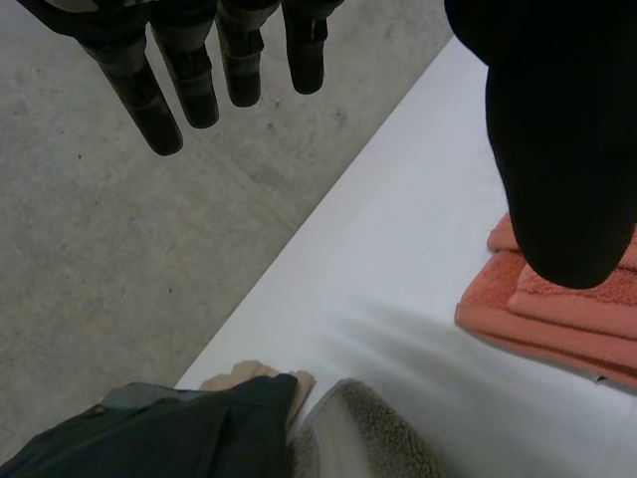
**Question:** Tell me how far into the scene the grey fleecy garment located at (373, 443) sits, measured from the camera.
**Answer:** ~9.5 in.

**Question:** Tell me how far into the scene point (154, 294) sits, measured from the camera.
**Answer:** ~23.2 in.

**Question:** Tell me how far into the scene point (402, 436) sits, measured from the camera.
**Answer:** ~9.0 in.

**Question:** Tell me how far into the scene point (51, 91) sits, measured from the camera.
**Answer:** ~20.5 in.

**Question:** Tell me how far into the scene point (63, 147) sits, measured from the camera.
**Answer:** ~20.8 in.

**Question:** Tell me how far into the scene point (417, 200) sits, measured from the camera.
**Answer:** ~17.3 in.

